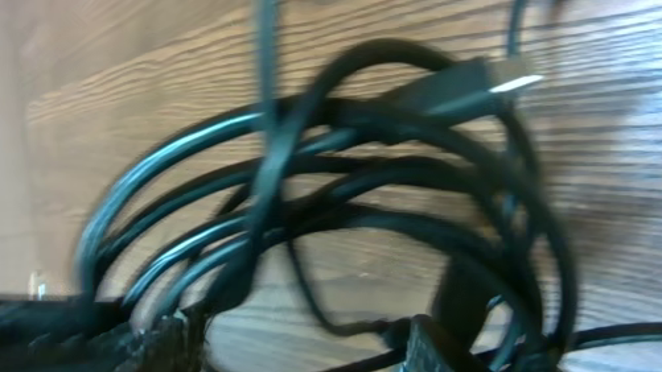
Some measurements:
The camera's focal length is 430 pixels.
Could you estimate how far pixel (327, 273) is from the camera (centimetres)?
24.9cm, roughly.
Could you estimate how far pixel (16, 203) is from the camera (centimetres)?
70.4cm, roughly.
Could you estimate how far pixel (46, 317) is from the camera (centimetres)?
9.5cm, roughly.
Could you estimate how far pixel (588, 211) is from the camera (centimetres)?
15.7cm, roughly.
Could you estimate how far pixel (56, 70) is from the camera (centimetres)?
55.8cm, roughly.
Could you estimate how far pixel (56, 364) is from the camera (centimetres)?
8.4cm, roughly.
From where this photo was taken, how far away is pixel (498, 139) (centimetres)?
That's 17.8cm.
